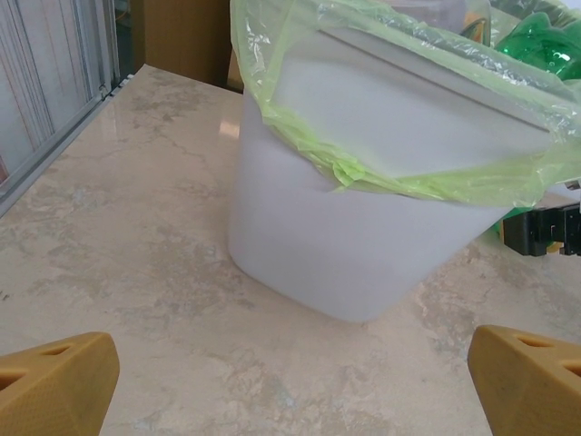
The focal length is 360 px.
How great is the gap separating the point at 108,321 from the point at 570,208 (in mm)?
549

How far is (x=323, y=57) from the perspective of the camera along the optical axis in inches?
6.81

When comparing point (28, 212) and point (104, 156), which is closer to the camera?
point (28, 212)

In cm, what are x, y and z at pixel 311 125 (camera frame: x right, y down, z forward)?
(1.5, -5.3, 20.9)

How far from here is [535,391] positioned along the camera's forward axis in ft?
0.23

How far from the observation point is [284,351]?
358 mm

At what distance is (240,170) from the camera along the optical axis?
0.940 feet

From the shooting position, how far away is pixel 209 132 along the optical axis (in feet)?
1.80

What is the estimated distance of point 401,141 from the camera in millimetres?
189

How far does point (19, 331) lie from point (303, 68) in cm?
32.7

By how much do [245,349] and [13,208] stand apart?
0.29 metres

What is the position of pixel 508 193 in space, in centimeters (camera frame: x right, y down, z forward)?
(11.2, -1.1, 17.6)

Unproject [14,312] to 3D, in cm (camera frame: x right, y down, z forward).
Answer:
(-24.6, 8.7, 31.7)

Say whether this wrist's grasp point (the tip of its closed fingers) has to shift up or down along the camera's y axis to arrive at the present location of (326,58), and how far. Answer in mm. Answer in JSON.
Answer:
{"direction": "up", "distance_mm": 111}

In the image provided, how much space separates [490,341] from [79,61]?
61.5cm

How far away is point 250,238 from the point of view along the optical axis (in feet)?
1.11

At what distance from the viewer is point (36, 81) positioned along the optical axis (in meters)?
0.45

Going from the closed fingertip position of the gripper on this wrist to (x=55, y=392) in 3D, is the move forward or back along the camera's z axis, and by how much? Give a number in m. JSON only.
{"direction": "back", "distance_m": 0.022}

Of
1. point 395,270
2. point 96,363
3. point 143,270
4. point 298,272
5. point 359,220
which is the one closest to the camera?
point 96,363

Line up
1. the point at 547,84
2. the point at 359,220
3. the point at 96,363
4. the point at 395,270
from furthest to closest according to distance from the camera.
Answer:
1. the point at 395,270
2. the point at 359,220
3. the point at 547,84
4. the point at 96,363

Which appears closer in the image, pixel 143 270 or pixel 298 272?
pixel 298 272

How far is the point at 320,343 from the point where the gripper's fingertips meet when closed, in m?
0.30

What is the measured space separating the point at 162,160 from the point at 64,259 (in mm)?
184

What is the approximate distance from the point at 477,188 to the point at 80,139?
48.2 centimetres

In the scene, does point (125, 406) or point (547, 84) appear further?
point (125, 406)

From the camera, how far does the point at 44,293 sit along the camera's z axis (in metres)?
0.33

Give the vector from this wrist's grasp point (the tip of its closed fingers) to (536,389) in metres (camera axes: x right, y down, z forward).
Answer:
(0.048, 0.000, -0.025)
